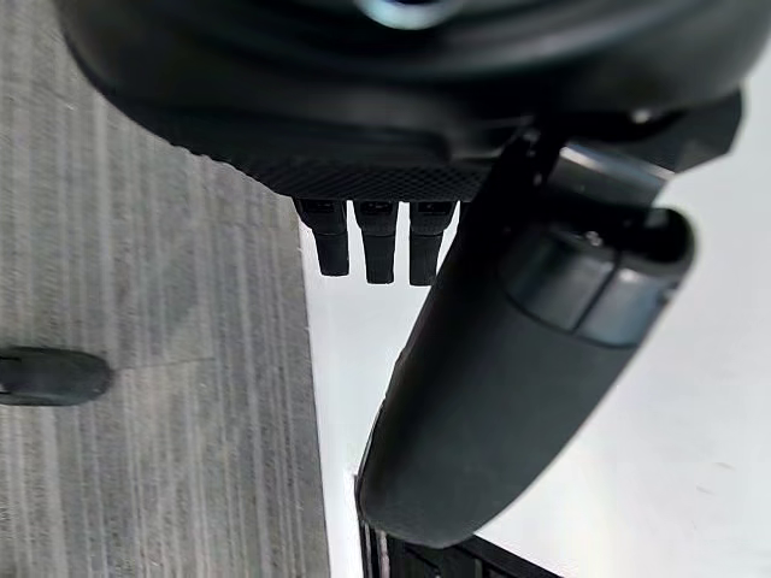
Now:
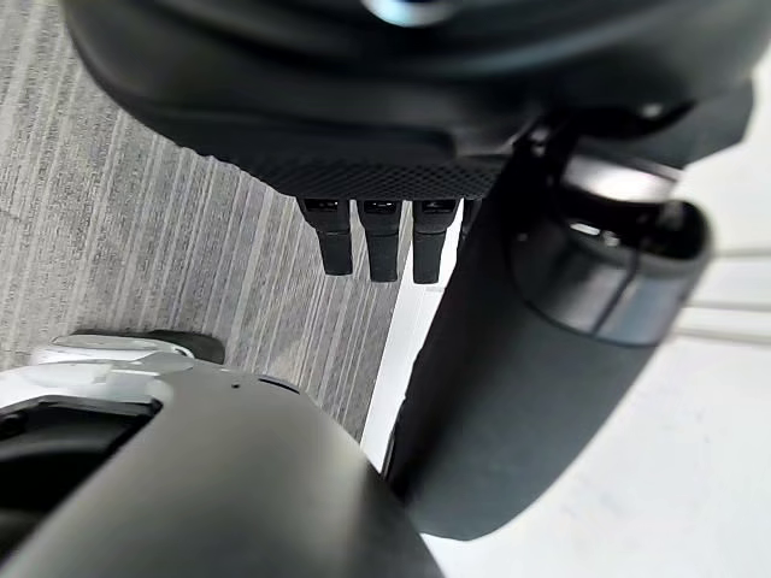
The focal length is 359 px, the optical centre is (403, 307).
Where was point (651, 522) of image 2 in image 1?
hidden
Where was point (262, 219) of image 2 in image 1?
[99, 178]
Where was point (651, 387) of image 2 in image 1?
hidden
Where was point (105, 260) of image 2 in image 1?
out of view
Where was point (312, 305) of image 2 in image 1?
[199, 262]
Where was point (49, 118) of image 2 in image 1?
out of view
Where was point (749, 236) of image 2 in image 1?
out of view
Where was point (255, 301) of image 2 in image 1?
[124, 271]
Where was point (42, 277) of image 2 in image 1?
out of view
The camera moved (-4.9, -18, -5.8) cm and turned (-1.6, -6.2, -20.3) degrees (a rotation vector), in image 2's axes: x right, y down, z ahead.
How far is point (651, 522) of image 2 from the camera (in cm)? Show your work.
Match in image 1: hidden, so can't triangulate
Depth: about 29.0 cm
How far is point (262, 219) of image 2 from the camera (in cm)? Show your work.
Match in image 1: (99, 178)
Lens distortion: small
Corrected for the turn = (99, 178) rotated by (1.6, 6.2, 20.3) degrees = (216, 91)
Parallax in y = 91 - 219 = -128 px
Pixels from centre = 91 - 307 = -216 px
Depth = (focal length * move down - pixels from centre * move ahead) / parallax = (359 * (-18) - (-216) * (-5.8)) / (-128) = (-6462 - 1252.8) / (-128) = -7714.8 / (-128) = 60.3 cm
